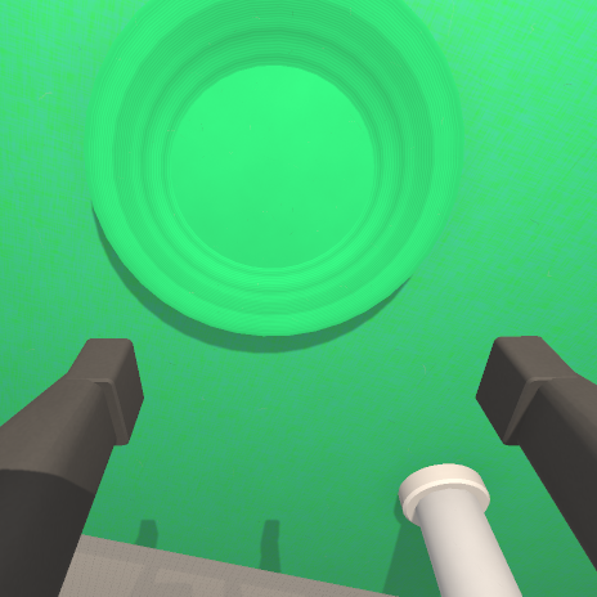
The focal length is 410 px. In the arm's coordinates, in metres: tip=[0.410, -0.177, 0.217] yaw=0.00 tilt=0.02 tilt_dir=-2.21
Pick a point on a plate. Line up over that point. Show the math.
Plate: at (274, 149)
Spot straight below the gripper: (283, 159)
Offset right in the image ≈ -0.006 m
Offset up in the image ≈ 0.007 m
Image right, in the arm's axes = (cos(yaw), sin(yaw)) = (cos(0.00), sin(0.00)) = (1.000, 0.000)
Image up, in the arm's axes = (-sin(yaw), cos(yaw)) = (0.000, 1.000)
Move = offset right * image right + offset up * image up = -0.006 * (1.000, 0.000) + 0.007 * (0.000, 1.000) = (-0.006, 0.007) m
Goal = tip + move = (0.410, -0.177) + (-0.006, 0.007) = (0.404, -0.170) m
Length of the move = sqrt((-0.006)^2 + 0.007^2) = 0.009 m
Lined up already (within 0.02 m)? 0.009 < 0.02, so yes
